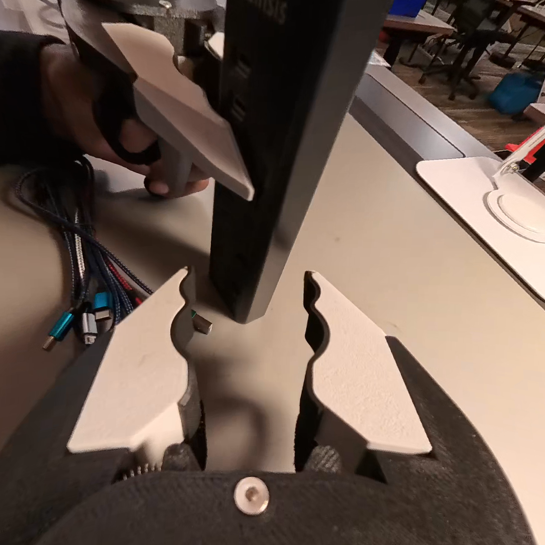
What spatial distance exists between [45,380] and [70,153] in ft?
0.601

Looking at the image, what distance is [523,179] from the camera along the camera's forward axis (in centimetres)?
42.1

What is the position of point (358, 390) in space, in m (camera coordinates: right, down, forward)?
(0.022, 0.031, 0.075)

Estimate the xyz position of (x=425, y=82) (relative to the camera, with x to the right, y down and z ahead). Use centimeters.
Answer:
(171.0, -212.5, 364.2)

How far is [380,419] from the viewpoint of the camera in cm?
6.7

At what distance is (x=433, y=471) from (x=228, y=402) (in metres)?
0.122

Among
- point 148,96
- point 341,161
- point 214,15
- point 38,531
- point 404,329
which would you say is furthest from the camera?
point 341,161

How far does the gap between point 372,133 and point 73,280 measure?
40.4 cm

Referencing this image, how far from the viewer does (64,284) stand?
0.585 ft

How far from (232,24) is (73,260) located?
0.158m

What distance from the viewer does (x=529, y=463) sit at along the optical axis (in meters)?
0.180

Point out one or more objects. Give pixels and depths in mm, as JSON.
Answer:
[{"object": "plug", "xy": [202, 324], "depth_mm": 174}, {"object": "hub", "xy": [280, 141], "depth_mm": 102}]

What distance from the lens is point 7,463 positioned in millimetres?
50

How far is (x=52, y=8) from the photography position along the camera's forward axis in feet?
1.225

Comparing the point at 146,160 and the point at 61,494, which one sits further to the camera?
the point at 146,160

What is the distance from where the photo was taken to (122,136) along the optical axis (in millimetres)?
154

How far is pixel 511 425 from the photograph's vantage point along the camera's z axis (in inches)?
7.63
